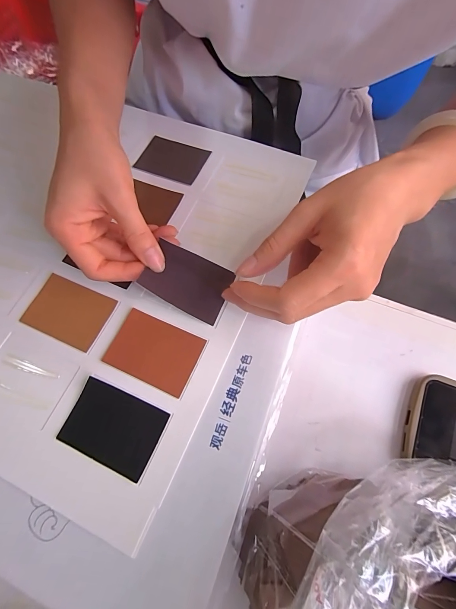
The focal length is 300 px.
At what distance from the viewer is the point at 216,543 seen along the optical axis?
193 millimetres

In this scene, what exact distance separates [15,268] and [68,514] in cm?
20.3

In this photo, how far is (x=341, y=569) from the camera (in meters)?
0.145

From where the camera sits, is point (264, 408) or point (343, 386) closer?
point (264, 408)

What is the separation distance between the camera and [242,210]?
284 mm

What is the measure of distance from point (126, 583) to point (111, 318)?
0.174m

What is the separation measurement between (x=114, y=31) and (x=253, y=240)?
0.213 metres

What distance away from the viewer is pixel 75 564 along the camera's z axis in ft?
0.621

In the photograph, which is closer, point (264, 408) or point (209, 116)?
point (264, 408)

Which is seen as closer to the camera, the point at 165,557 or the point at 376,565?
the point at 376,565

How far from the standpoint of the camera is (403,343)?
264 mm

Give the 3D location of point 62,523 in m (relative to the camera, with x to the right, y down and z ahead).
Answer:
(-0.109, 0.145, 0.200)

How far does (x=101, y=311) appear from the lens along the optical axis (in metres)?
0.250

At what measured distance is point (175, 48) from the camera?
11.97 inches

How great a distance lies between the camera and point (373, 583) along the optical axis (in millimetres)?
134

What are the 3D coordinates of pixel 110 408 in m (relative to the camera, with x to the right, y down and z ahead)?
(-0.086, 0.076, 0.222)

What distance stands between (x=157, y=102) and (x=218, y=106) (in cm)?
8.9

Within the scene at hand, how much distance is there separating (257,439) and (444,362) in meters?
0.171

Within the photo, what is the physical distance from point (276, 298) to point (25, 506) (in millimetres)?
219

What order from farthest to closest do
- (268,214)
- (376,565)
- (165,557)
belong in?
(268,214)
(165,557)
(376,565)

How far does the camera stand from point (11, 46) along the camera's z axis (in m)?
0.572

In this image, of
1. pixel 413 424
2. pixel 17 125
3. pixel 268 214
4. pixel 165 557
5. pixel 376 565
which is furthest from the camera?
pixel 17 125

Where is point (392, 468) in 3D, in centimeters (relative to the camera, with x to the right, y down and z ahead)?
(9.3, 9.2, 17.0)
